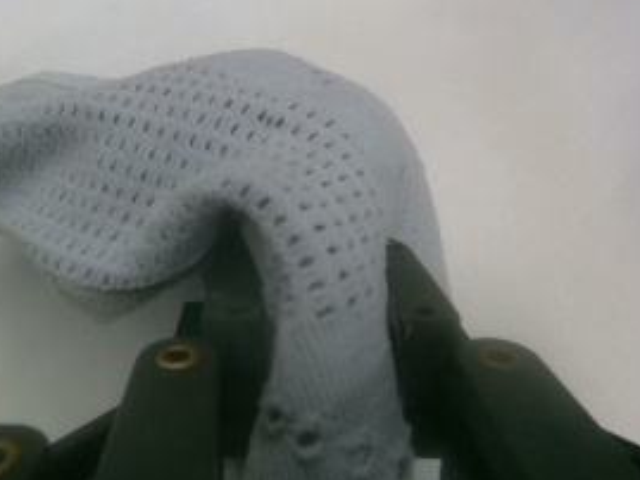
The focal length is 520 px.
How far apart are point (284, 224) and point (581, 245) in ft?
0.871

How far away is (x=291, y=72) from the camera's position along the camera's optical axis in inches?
4.00

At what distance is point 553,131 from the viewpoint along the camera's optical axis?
331 mm

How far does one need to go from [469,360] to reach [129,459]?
0.153ft

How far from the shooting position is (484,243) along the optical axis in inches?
11.01

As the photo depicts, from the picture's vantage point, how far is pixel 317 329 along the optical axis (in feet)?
0.260

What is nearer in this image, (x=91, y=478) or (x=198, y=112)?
(x=91, y=478)

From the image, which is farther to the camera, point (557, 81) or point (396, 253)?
point (557, 81)

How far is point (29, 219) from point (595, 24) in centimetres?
41.2

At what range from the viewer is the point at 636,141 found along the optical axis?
35.2cm

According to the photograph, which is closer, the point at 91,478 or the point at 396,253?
the point at 91,478

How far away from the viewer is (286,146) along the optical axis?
3.52 inches

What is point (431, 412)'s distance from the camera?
0.267ft

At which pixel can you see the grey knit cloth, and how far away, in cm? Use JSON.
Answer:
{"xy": [231, 184], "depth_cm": 8.3}

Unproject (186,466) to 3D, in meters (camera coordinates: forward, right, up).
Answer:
(0.052, -0.014, -0.024)

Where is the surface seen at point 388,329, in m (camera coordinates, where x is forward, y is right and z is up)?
(0.086, 0.011, -0.014)

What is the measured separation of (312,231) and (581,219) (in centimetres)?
27.2

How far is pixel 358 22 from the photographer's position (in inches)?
12.38
